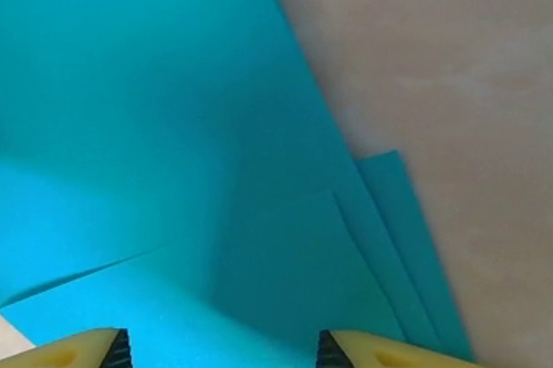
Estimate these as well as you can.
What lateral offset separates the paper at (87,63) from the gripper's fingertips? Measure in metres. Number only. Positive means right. -0.025
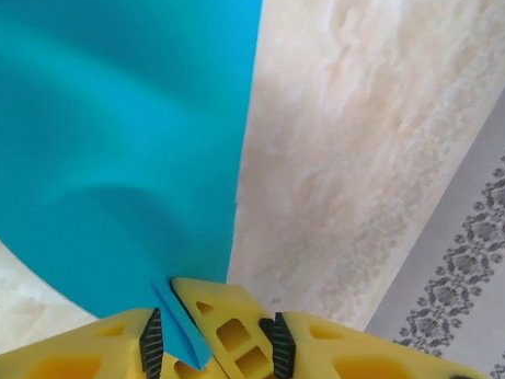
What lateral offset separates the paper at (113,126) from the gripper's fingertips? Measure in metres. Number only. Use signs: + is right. -0.028
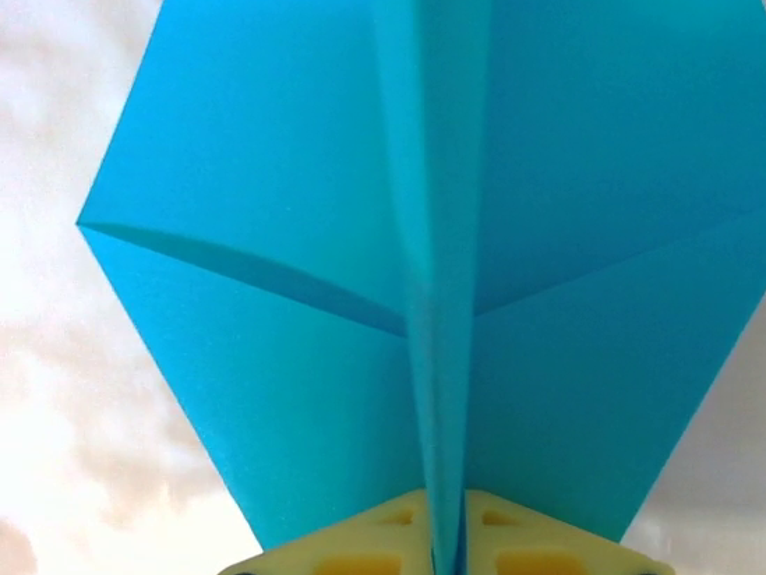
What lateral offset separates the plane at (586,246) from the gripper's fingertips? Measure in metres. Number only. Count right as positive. +0.019
